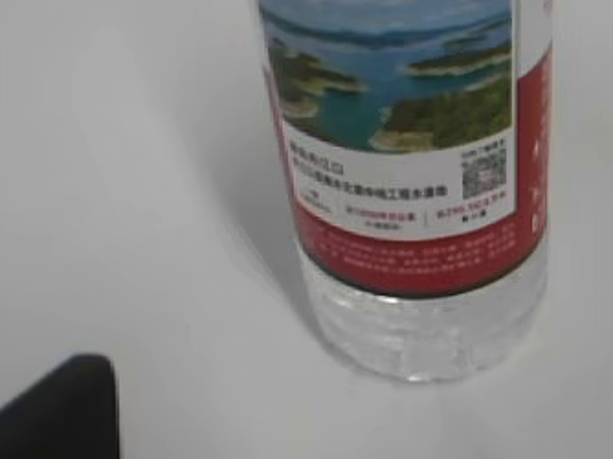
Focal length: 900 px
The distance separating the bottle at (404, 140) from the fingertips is 0.063 m.
